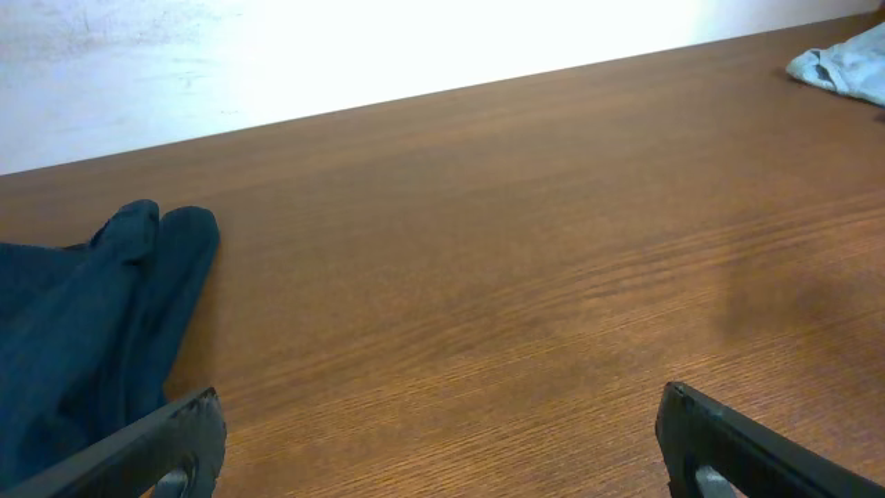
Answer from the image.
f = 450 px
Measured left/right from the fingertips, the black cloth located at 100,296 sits 201 millimetres left.
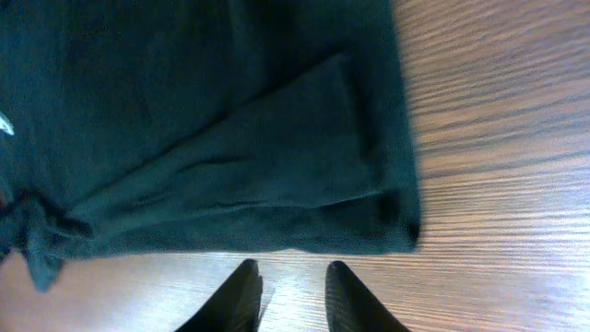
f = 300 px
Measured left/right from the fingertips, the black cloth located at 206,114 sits 51 millimetres left.
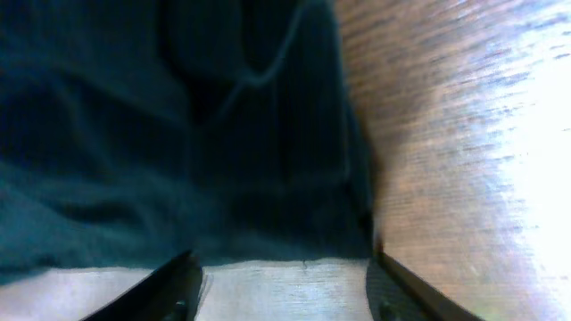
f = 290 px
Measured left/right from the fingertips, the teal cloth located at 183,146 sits 31 millimetres left.
